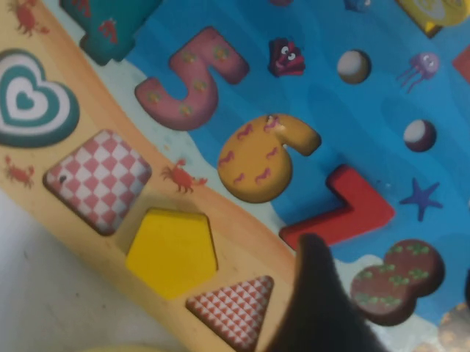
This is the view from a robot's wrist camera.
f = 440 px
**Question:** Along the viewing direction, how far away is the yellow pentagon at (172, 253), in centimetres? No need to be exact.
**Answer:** about 17 cm

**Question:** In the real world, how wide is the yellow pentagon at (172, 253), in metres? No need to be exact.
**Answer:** about 0.03 m

